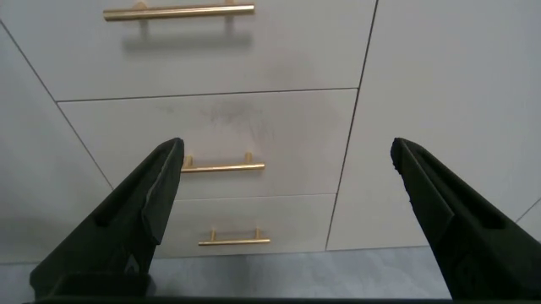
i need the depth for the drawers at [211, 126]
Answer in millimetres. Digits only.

371

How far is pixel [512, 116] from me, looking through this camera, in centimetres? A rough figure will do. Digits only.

38

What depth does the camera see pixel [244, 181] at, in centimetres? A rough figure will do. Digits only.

46

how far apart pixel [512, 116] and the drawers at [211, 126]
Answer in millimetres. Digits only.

421

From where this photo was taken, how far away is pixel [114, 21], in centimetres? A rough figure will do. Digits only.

25

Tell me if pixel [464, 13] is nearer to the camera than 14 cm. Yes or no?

no

